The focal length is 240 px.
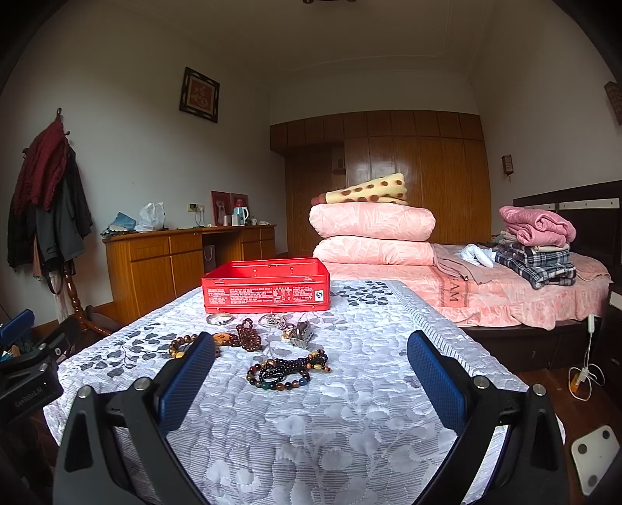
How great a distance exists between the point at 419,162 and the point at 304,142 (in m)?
1.939

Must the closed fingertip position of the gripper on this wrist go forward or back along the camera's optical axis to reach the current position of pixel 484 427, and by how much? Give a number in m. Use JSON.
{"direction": "back", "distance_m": 0.089}

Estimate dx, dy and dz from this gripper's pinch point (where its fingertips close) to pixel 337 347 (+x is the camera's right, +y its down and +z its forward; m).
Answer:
(0.034, 0.073, 0.173)

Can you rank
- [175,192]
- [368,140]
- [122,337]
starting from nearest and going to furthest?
[122,337], [175,192], [368,140]

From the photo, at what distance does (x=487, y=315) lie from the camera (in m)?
0.785

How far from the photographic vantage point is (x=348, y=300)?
49.5 cm

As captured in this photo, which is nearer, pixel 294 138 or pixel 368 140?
pixel 368 140

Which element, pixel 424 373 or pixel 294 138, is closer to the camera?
pixel 424 373

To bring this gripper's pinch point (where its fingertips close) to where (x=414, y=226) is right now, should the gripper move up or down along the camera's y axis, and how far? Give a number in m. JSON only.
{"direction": "up", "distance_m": 0.222}

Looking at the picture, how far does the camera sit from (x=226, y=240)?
8.400 ft

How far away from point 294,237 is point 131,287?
3.419 m

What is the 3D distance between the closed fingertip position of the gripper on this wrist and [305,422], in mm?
98

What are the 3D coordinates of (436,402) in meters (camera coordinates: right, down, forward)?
(0.047, 0.052, 0.070)

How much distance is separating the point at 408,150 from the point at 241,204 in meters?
2.643

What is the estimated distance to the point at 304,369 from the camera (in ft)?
0.799

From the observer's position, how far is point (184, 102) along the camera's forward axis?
1.996m

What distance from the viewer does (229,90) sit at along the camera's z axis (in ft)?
8.786

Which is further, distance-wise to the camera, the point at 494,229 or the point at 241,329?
the point at 494,229

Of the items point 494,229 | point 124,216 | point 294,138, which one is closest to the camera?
point 124,216

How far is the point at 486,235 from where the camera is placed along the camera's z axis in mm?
2946

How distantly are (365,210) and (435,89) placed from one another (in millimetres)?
3594

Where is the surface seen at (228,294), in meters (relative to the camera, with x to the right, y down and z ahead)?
(-0.153, 0.054, 0.421)

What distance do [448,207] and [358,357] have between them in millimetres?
3635

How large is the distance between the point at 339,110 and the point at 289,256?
2.850m

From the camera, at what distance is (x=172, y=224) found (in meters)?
2.138

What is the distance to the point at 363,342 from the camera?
309 millimetres

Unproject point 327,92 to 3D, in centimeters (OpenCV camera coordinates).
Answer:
(27.8, -303.2, 340.9)
